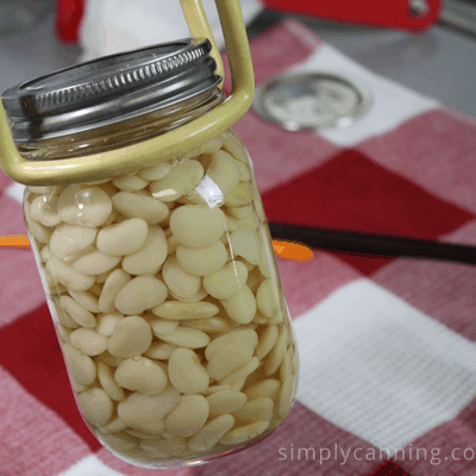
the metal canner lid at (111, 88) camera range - 32.0 centimetres
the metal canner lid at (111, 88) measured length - 7.1 centimetres
